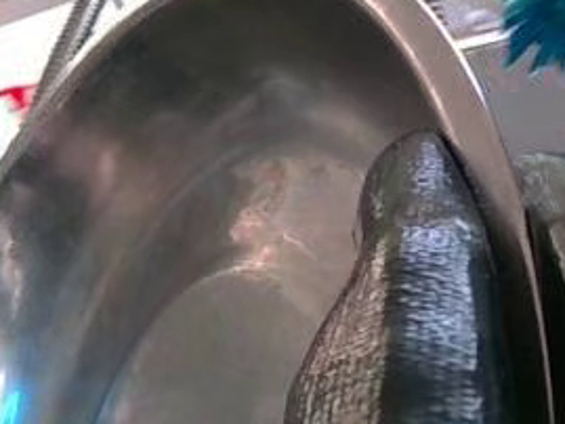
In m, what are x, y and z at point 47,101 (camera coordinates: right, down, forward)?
(-0.056, -0.027, 0.213)

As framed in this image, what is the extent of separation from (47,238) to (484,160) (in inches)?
6.38

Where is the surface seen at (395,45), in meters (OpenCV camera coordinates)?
(0.015, -0.023, 0.112)

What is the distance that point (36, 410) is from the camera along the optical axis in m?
0.23

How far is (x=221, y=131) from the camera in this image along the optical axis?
0.645ft

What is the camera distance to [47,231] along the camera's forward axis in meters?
0.23

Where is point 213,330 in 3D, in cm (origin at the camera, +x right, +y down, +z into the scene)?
(-1.5, 2.7, 19.4)

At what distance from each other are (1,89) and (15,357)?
1.858ft

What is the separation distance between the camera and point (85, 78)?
0.20 m

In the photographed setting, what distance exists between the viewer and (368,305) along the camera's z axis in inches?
2.54

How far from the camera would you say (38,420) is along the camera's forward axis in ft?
0.74

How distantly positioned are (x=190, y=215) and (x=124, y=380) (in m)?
0.04

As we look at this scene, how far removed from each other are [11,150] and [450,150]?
15.9cm

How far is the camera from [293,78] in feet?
0.56

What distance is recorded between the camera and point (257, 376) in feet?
0.58

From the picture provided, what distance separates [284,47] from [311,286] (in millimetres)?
48

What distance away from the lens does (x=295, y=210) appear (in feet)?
0.58
